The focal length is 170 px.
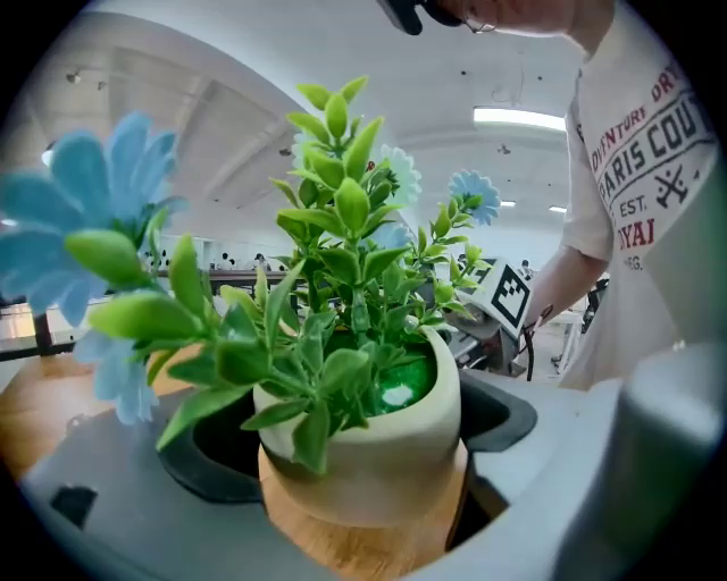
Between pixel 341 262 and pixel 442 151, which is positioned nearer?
pixel 341 262

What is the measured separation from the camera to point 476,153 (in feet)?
7.727

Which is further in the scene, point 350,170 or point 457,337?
point 457,337

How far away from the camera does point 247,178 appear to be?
10.637ft

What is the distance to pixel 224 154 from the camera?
2.348 metres

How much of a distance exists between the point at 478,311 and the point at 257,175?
476.2 centimetres

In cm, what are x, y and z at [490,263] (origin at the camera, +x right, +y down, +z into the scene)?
(14.4, -3.0, 16.1)

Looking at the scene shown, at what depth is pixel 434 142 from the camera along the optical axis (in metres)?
2.265

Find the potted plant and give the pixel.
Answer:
[365, 441]

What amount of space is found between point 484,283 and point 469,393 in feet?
0.424

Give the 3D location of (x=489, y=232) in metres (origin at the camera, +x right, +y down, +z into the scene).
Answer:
(3.514, -1.604, 3.883)

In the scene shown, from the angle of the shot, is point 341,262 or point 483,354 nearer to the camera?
point 341,262

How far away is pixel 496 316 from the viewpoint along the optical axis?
138 mm

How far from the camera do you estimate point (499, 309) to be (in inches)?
5.49

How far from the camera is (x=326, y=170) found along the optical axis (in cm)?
7.0

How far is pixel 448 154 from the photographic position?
257.2 centimetres

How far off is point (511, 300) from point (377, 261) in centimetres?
16.0

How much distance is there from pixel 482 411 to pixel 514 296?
144 mm
